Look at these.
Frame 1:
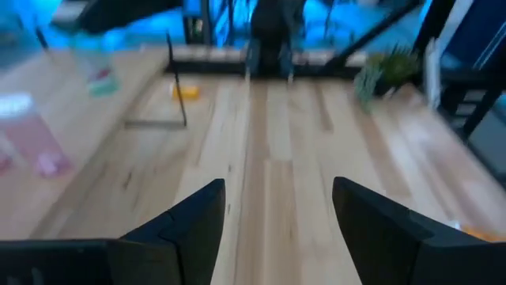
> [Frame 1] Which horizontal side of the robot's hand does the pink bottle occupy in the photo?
left
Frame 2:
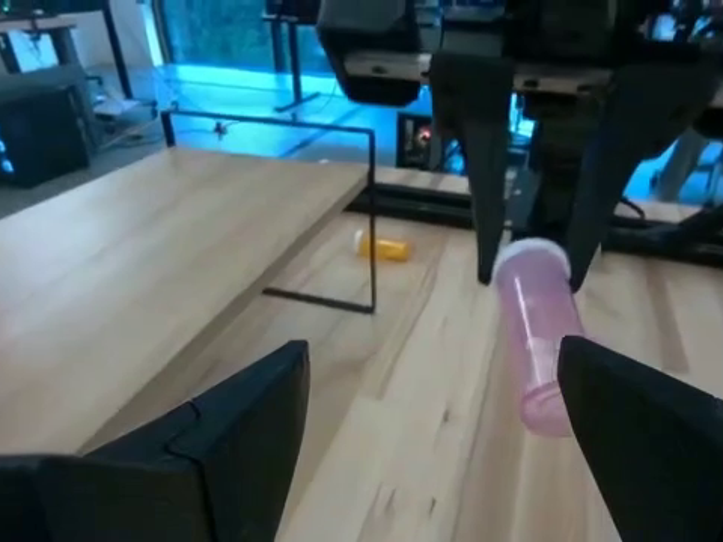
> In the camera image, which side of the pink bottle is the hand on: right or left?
left
